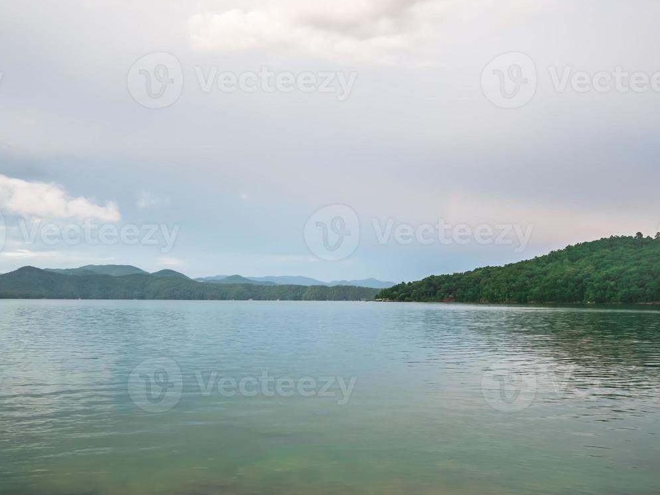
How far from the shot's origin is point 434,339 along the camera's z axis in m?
69.4

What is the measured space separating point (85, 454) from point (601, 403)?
79.9 feet

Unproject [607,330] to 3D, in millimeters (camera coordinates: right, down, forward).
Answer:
(38337, 11766, 81339)

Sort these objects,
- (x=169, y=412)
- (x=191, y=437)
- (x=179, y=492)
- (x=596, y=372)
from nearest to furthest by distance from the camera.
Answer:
(x=179, y=492) < (x=191, y=437) < (x=169, y=412) < (x=596, y=372)

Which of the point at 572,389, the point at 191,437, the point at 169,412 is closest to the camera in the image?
the point at 191,437

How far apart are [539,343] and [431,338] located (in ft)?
41.5

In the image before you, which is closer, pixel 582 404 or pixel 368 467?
pixel 368 467

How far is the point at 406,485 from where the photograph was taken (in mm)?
16303

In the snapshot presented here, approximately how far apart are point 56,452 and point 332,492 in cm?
990

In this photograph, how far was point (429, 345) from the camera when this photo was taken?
61.4 meters

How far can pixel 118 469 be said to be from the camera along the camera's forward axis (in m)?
17.1

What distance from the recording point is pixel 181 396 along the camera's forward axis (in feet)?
99.0

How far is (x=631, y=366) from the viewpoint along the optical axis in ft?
143

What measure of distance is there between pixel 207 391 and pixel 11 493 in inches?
691

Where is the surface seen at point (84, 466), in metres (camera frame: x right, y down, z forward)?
(-7.77, 6.93, 17.29)

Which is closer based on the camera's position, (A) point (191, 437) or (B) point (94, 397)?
(A) point (191, 437)

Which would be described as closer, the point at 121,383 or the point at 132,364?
the point at 121,383

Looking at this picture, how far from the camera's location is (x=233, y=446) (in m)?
20.5

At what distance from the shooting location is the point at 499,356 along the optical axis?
51.0 meters

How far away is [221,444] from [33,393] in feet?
49.8

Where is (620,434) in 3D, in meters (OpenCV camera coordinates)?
(11.27, 7.34, 22.85)

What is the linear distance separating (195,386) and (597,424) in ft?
70.3

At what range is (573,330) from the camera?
81.8 m
